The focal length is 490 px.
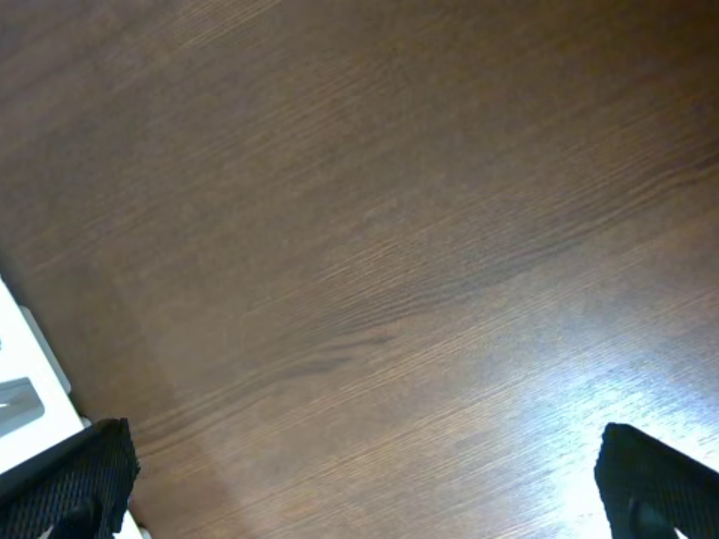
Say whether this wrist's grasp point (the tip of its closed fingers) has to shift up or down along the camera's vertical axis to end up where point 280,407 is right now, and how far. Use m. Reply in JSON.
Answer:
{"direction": "down", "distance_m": 0.077}

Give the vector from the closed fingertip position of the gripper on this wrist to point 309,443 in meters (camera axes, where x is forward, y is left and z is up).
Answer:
(0.296, 0.040, -0.106)

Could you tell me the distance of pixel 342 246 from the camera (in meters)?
0.385

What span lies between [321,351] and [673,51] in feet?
1.180

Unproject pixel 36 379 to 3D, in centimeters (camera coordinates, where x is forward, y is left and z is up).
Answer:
(34.9, 23.3, -7.9)

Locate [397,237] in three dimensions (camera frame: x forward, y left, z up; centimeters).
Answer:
(38.3, -3.0, 2.5)

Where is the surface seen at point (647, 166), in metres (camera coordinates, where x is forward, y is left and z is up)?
(0.374, -0.224, 0.080)

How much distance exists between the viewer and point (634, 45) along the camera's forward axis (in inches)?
14.63

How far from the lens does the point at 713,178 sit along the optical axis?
1.223ft

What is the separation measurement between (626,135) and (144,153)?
0.380m

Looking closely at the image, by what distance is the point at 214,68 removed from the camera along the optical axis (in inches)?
15.11

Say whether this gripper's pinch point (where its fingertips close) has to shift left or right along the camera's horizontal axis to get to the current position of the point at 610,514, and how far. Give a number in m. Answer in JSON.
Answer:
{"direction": "right", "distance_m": 0.047}

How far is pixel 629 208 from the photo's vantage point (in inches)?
14.80

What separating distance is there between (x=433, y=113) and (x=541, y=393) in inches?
9.30

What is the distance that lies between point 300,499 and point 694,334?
33.9 centimetres

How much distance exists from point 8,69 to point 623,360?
545 millimetres

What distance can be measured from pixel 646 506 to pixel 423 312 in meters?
0.305

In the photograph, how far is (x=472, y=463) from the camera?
387 mm

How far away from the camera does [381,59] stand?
0.379m

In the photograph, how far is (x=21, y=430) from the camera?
14.20 inches

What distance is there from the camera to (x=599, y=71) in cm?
37.3

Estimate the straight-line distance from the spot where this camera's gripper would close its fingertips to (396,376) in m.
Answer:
0.298
